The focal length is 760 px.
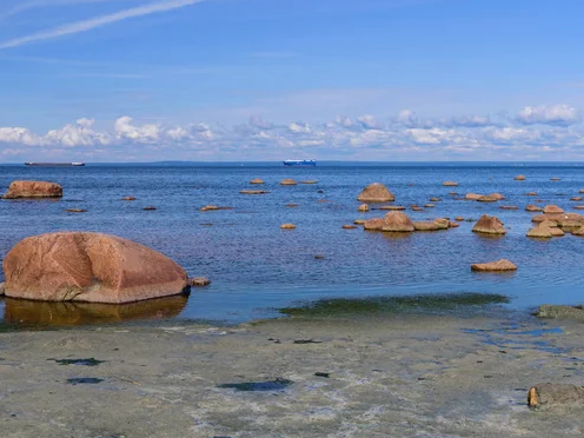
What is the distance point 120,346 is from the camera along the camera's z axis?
1907cm

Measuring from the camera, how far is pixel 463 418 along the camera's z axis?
44.5 ft

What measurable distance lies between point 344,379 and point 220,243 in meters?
30.5

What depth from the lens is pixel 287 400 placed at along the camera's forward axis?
14369 millimetres

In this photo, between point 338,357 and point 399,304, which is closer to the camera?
point 338,357

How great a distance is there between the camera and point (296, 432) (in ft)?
41.4

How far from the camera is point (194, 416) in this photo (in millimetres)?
13391

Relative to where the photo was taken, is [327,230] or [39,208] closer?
[327,230]

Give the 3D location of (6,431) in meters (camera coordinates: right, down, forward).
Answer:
(-4.72, 3.51, 12.41)

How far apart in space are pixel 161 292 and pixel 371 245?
21311 millimetres

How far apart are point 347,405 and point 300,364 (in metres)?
3.29

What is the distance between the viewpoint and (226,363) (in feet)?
57.1

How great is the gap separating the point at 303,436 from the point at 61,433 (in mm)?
3970

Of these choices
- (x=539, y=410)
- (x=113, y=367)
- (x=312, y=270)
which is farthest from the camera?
(x=312, y=270)

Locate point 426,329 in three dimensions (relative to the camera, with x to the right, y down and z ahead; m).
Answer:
(3.91, 3.20, 22.18)

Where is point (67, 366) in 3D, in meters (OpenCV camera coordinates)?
(-5.01, 3.30, 16.80)

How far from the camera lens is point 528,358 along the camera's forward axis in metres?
18.2

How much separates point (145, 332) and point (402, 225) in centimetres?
3565

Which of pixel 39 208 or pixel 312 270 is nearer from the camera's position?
pixel 312 270

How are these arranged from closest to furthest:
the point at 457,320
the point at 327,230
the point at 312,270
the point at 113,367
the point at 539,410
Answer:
the point at 539,410 → the point at 113,367 → the point at 457,320 → the point at 312,270 → the point at 327,230

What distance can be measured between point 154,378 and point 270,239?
32854 millimetres

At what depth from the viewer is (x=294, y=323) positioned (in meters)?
22.9

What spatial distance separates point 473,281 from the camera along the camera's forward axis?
1271 inches
